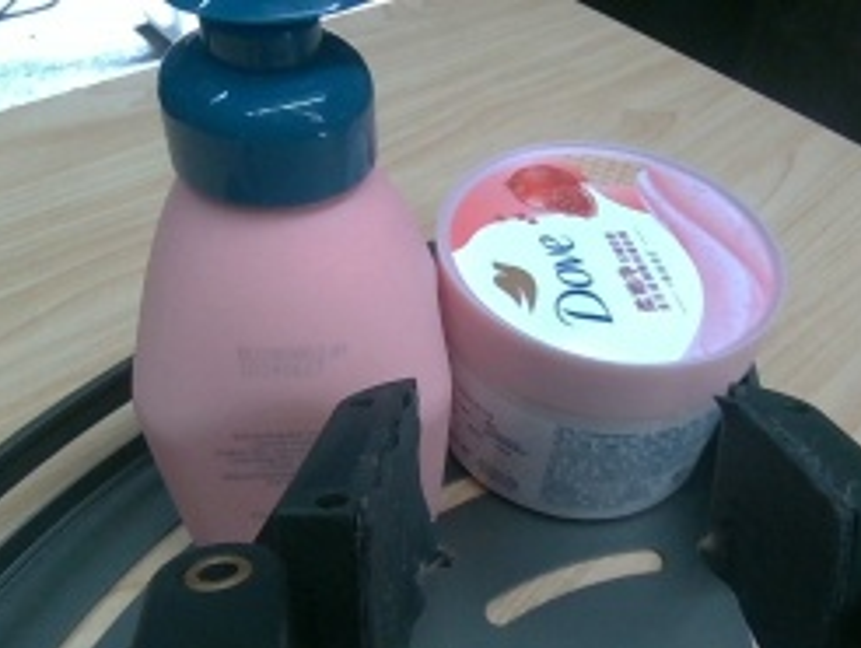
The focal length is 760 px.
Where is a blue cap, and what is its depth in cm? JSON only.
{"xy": [267, 78], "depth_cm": 12.6}
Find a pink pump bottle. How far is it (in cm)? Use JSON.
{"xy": [292, 281], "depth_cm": 14.3}
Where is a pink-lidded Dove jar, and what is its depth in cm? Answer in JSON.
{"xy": [610, 267], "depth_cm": 20.1}
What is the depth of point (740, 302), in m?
0.199
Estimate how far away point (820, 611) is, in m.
0.078
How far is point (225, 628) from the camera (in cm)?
6.4
